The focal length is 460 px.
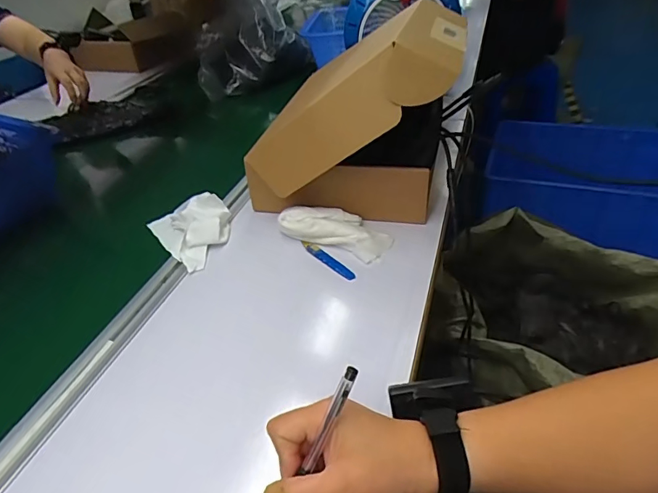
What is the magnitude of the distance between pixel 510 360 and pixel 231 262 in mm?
452

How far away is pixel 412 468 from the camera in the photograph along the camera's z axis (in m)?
0.309

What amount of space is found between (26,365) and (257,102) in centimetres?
75.0

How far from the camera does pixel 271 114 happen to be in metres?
1.174

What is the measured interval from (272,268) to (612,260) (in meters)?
0.630

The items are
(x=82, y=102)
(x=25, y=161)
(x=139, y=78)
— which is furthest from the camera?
(x=139, y=78)

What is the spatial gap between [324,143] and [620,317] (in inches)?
24.39

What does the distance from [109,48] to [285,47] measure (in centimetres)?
53.7

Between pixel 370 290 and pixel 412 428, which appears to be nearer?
pixel 412 428

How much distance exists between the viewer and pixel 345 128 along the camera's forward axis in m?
0.565

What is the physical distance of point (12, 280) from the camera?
0.811 metres

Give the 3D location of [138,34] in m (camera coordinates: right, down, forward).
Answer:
(-0.514, -0.573, 1.233)

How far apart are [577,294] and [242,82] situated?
0.864 m

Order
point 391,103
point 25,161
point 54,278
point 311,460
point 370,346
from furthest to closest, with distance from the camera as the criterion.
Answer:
point 54,278 > point 25,161 > point 370,346 > point 391,103 > point 311,460

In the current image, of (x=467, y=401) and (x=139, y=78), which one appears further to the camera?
(x=139, y=78)

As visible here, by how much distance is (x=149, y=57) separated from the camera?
1.286 m

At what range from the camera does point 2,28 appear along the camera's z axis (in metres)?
1.116

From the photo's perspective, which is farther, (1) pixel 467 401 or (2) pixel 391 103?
(2) pixel 391 103

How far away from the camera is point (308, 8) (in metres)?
1.891

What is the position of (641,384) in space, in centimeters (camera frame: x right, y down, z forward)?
(21.3, 9.4, 31.1)

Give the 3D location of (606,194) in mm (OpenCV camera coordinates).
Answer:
(813, -153, 1340)

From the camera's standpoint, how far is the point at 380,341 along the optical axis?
559 millimetres

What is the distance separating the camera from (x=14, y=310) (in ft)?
2.694
